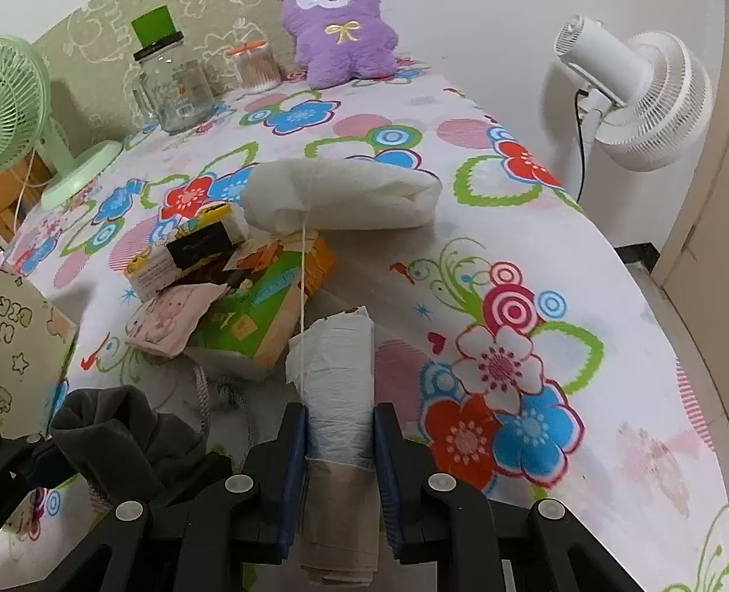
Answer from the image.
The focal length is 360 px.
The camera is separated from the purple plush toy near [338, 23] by 36 centimeters.
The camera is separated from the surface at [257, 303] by 14 centimeters.
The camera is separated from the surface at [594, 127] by 47 centimeters.
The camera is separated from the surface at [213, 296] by 15 centimeters.
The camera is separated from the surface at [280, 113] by 37 centimeters.
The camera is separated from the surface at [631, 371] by 13 centimeters.
